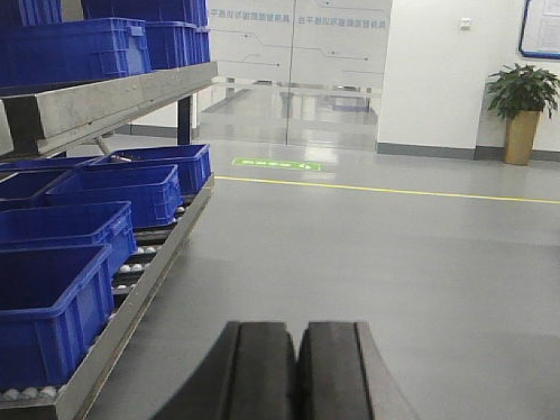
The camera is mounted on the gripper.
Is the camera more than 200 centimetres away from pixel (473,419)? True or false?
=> False
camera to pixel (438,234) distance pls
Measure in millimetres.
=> 3285 millimetres
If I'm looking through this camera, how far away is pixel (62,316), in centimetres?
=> 111.9 centimetres
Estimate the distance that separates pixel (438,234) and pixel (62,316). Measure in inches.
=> 101.1 inches
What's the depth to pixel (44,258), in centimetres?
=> 138.8 centimetres
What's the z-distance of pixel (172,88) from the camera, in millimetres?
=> 1803 millimetres
